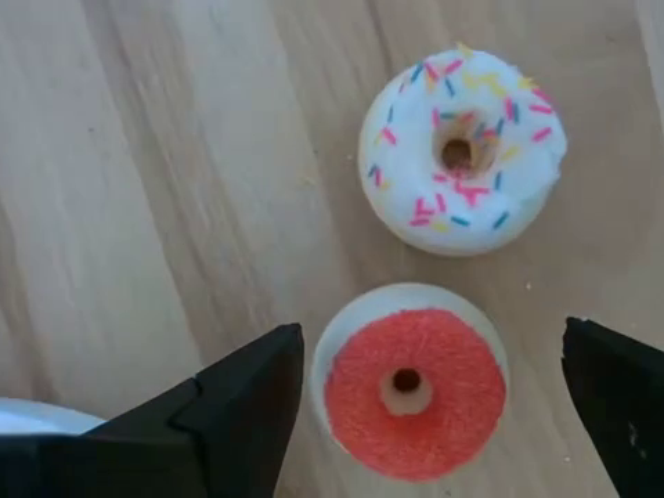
Move the end effector until it points at the red mini donut located at (414,447) — how far in each direction, sideways and vertical?

0.4 centimeters left and 2.6 centimeters down to line up with the red mini donut located at (414,447).

How far is it, along the gripper's heading, from the fingertips to the whitish mini donut located at (462,137)?

Around 2.2 centimeters to go.

How far away does the red mini donut located at (414,447) sit from the point where this was shot?

The red mini donut located at (414,447) sits about 10.8 centimeters away.

In the left-right direction, how far is the whitish mini donut located at (462,137) from the fingers?

Looks like 0.9 centimeters right.

